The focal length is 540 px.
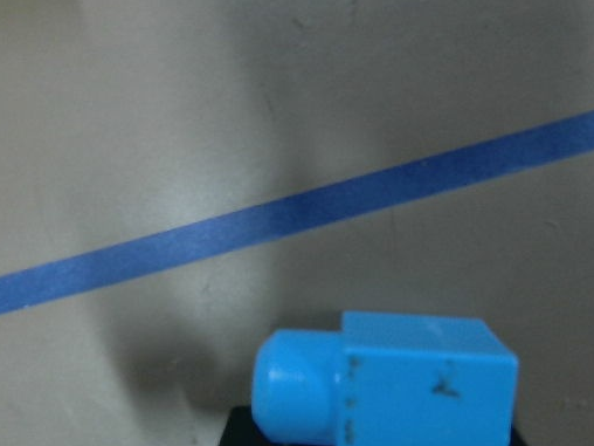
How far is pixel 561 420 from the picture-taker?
14.7 centimetres

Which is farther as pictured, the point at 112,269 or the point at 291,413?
the point at 112,269

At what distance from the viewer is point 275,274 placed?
14.6cm

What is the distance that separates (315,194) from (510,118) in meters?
0.055

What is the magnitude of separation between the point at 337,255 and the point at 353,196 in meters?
0.017

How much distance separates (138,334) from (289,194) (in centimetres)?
5.6

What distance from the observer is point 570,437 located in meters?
0.147

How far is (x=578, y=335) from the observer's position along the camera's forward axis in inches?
5.68

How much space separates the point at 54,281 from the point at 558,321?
0.137 meters

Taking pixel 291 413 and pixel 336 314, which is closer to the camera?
pixel 291 413

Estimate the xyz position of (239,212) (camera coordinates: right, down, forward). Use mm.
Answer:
(-15, -3, 145)

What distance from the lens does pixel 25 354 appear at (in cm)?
15.2

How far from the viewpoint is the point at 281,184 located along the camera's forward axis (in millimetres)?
144

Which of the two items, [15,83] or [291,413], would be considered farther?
[15,83]

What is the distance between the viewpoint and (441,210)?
0.142 meters

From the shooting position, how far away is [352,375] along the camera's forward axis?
116 mm

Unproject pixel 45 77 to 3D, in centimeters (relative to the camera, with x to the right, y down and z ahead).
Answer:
(-6.5, -3.7, 14.4)

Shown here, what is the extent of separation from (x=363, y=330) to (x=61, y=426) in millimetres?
91

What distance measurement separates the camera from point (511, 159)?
0.140m

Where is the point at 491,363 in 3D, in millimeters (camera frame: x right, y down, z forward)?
(42, 30, 113)

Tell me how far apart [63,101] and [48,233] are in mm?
35
